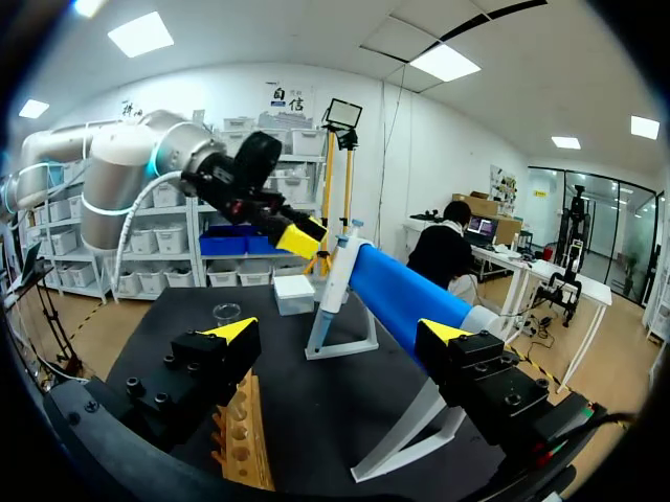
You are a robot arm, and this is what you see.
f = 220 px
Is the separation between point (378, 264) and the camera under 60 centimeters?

yes

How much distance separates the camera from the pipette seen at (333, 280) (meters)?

0.321 meters

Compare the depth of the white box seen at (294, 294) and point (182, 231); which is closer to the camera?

the white box seen at (294, 294)

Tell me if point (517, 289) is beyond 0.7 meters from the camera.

yes

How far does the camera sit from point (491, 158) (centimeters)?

320.4 centimeters

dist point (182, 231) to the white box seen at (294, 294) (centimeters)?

164.2 centimeters

